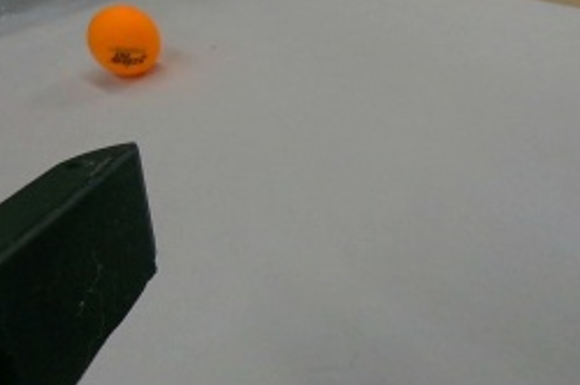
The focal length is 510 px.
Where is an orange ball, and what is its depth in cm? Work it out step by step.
Position in the image: (124, 31)
Endpoints: (122, 5), (122, 75)
Apparent size = 75 − 5 = 70 px
Physical size ≈ 4.0 cm
Distance = focal length × physical size ÷ apparent size = 510 × 4.0 ÷ 70 = 29.1 cm
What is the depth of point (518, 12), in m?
0.37
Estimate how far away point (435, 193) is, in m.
0.21
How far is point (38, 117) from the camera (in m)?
0.27
